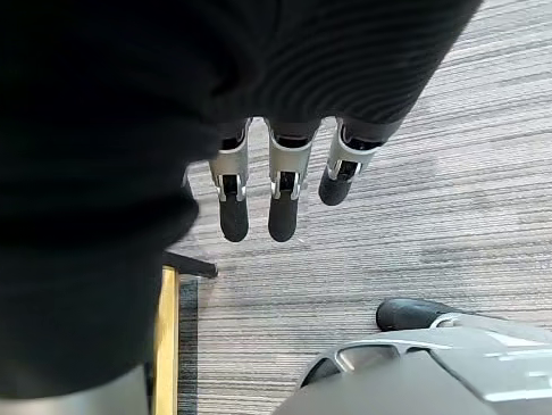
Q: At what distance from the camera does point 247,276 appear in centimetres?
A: 59.3 cm
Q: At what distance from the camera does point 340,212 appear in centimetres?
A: 57.0 cm
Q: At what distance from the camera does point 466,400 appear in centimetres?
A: 10.0 cm
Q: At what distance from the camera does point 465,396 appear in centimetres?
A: 10.3 cm
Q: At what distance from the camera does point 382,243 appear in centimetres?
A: 53.7 cm
